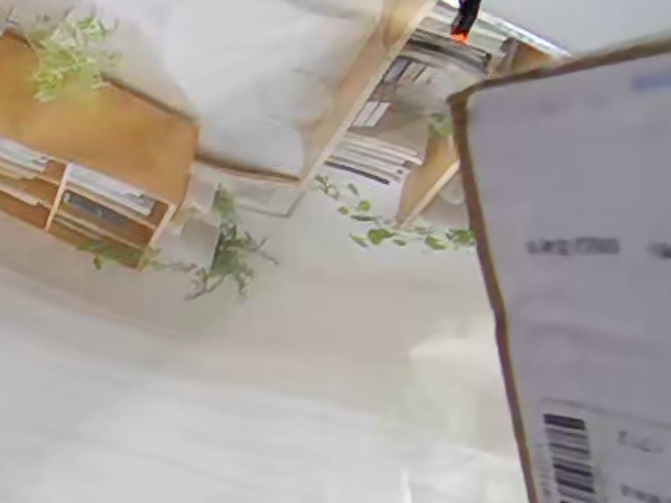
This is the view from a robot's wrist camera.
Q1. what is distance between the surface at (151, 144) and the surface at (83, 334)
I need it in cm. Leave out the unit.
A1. 30.1

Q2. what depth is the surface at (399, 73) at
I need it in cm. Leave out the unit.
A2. 125.7

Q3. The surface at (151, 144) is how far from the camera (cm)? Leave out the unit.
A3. 102.6

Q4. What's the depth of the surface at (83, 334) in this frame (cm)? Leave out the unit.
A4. 81.5

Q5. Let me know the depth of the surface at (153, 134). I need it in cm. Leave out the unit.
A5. 103.9

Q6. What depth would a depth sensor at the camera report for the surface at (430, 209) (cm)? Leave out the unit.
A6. 111.8

